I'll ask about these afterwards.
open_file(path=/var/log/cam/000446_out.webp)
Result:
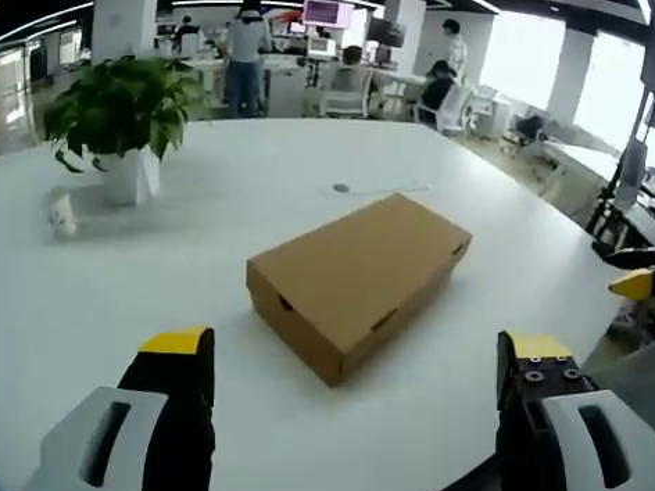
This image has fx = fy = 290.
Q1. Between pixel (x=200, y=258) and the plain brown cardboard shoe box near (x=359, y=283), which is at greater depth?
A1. pixel (x=200, y=258)

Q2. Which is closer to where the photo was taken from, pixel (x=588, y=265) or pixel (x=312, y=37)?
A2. pixel (x=588, y=265)

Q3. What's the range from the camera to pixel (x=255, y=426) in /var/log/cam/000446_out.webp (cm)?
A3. 26.1

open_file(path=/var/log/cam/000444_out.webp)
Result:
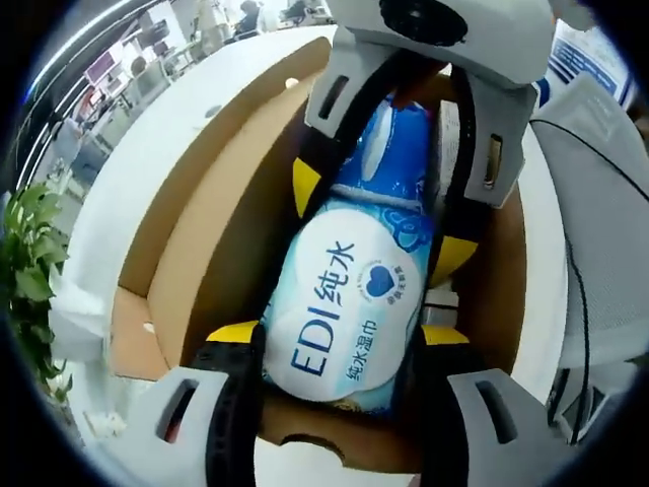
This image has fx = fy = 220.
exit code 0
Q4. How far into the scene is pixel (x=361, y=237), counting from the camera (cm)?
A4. 11.7

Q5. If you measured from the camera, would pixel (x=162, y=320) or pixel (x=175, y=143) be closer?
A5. pixel (x=162, y=320)

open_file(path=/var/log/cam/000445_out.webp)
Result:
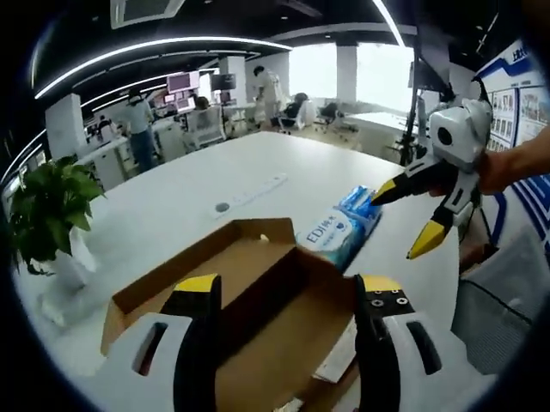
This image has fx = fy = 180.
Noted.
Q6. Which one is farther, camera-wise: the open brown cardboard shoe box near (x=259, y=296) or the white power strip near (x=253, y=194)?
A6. white power strip

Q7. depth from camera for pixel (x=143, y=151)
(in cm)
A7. 193.5

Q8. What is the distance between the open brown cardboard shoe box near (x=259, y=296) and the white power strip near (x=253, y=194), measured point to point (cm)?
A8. 34.4

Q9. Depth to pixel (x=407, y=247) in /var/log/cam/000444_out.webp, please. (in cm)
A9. 11.8

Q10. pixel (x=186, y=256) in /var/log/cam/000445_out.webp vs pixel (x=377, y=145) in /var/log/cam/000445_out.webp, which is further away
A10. pixel (x=377, y=145) in /var/log/cam/000445_out.webp

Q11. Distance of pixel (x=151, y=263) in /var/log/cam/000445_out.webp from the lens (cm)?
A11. 29.8

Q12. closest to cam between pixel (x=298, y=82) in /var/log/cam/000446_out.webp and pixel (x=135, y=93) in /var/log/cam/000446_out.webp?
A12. pixel (x=135, y=93) in /var/log/cam/000446_out.webp

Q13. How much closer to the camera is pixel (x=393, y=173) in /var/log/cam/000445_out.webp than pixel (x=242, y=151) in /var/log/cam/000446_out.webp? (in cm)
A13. 14.7

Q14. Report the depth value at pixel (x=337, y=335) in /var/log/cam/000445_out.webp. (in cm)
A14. 20.0

